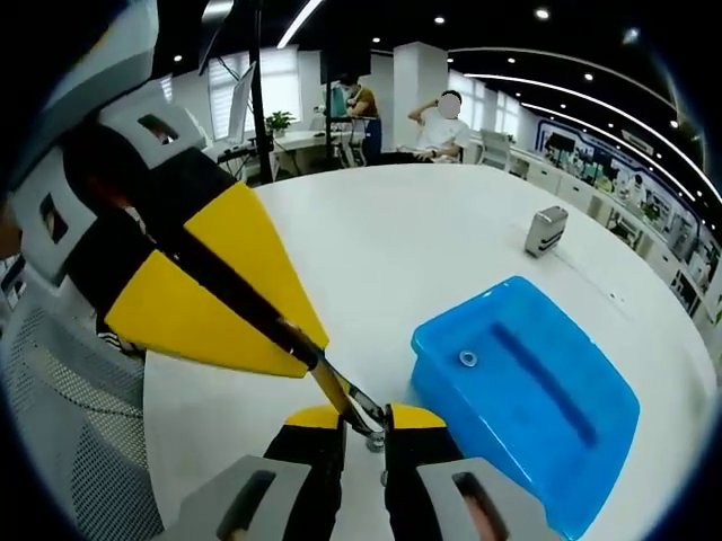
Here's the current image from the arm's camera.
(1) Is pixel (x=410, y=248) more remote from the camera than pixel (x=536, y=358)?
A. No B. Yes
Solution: B
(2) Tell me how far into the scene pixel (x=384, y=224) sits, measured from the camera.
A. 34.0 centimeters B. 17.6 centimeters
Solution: A
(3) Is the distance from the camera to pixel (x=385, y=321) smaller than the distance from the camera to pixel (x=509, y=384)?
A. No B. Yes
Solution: A
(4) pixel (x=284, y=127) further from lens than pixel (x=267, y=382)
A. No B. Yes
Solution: B
